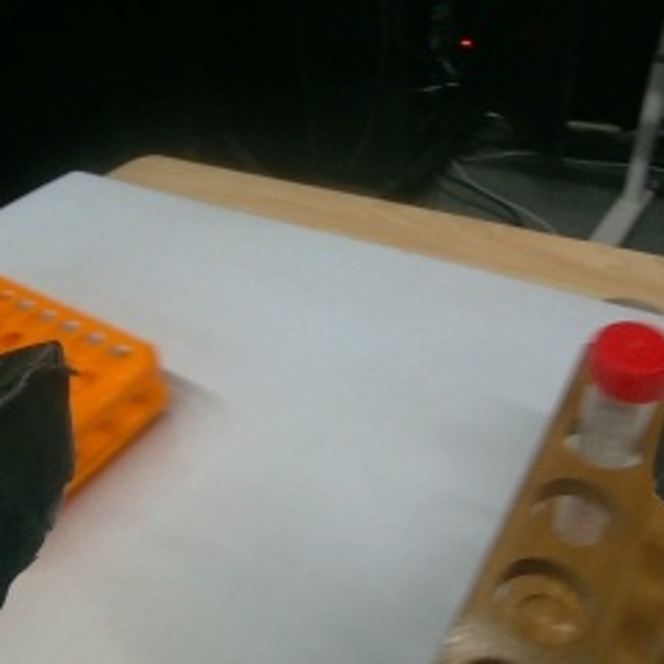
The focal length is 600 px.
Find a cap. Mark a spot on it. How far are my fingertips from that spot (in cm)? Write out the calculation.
Where the fingertips would meet: pixel (348, 366), depth ≈ 11.2 cm
Cap: pixel (632, 352), depth ≈ 15.3 cm
Forward = object depth - fingertip depth = 15.3 - 11.2 = 4.1 cm
Right of the fingertips ≈ 7.6 cm
Down from the fingertips ≈ -0.1 cm
Distance = √(forward² + right² + down²) = √(4.1² + 7.6² + (-0.1)²) = 8.6 cm
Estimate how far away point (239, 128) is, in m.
1.666
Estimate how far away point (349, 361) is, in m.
0.357
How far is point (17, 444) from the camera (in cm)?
7.3
